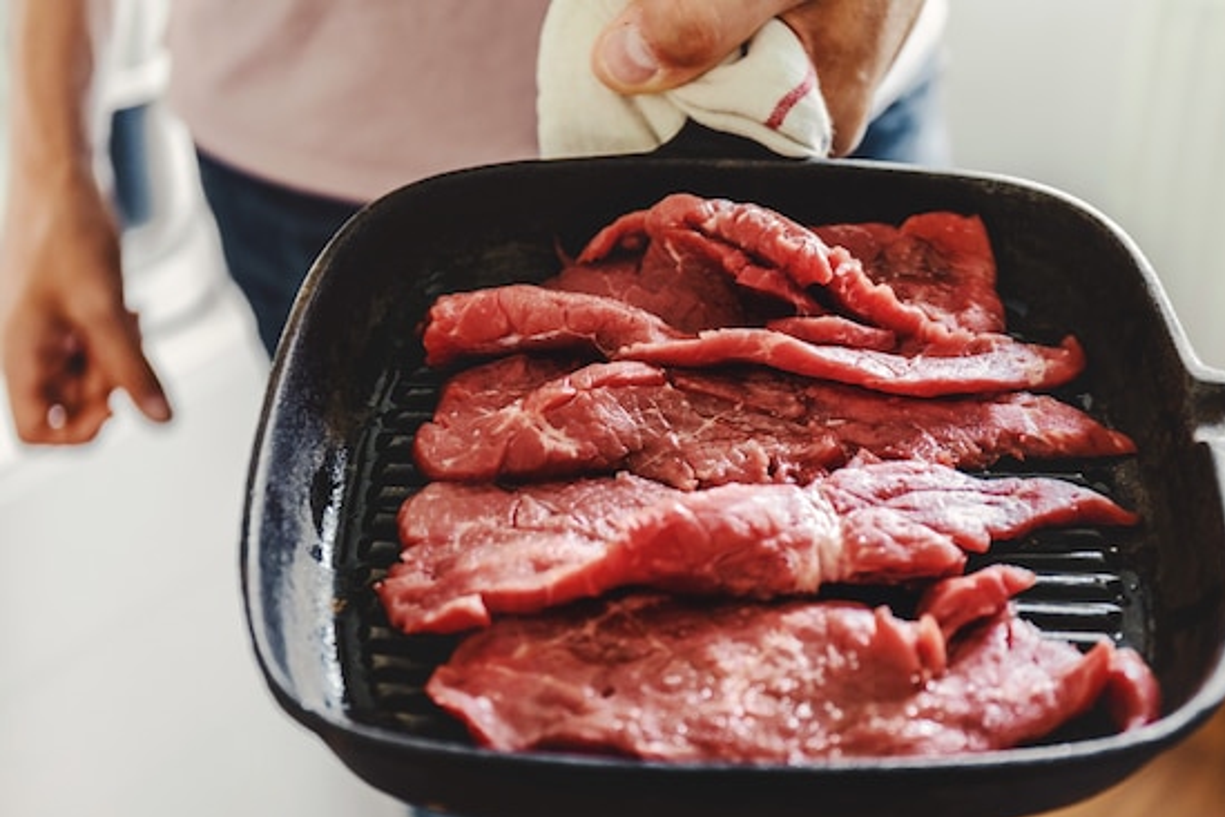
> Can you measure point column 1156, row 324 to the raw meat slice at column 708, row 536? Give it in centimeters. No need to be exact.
15 cm
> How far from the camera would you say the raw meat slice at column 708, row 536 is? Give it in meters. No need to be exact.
0.64 m
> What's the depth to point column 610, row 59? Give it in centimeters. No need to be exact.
73 cm
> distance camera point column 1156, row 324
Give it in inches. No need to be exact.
28 in
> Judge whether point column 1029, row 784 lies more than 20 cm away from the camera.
Yes
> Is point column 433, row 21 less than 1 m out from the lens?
Yes
